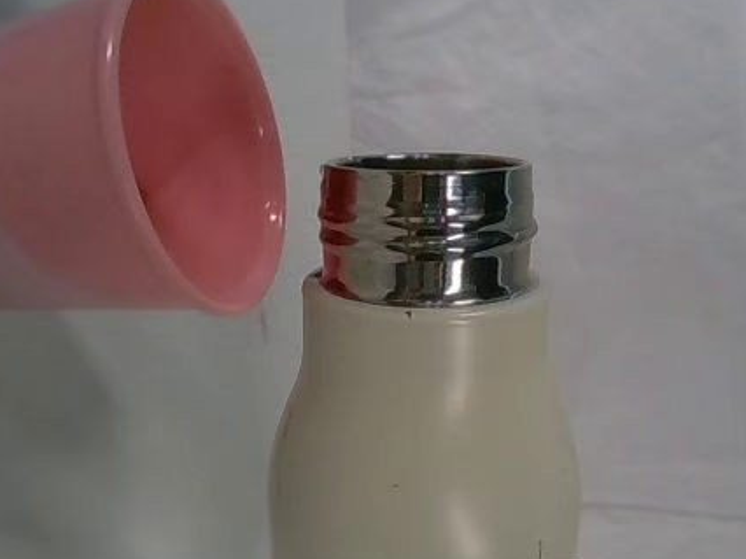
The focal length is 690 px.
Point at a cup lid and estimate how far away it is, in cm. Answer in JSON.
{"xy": [90, 146], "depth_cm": 10.8}
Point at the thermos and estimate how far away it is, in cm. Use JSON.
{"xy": [422, 531], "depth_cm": 12.9}
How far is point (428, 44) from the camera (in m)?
0.574
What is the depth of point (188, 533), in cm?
27.1
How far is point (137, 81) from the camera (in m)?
0.155
